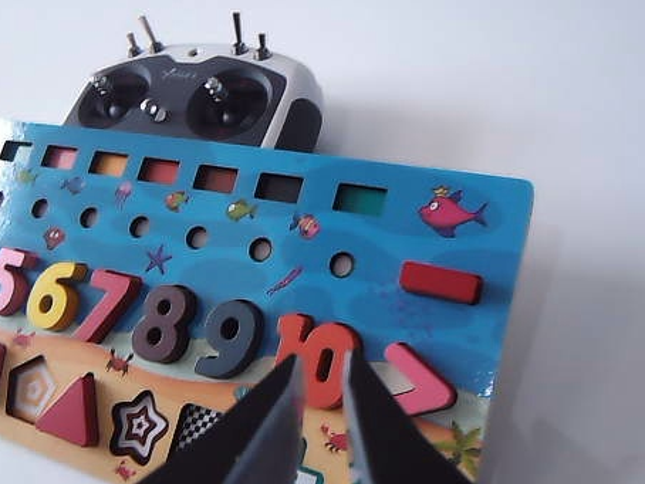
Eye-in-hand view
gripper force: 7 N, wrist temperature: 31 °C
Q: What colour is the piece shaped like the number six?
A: The number six piece is yellow.
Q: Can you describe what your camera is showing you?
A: I see a colourful wooden puzzle board with an underwater theme, holding number pieces and some shapes, on a white surface. Behind it is a handheld controller with two sticks and several switches. Dark gripper fingers reach in from the bottom of the view.
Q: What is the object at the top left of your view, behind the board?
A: A radio controller
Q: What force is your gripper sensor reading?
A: My gripper force reading is 7 N.
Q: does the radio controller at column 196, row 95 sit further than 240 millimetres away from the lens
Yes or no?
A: Yes.
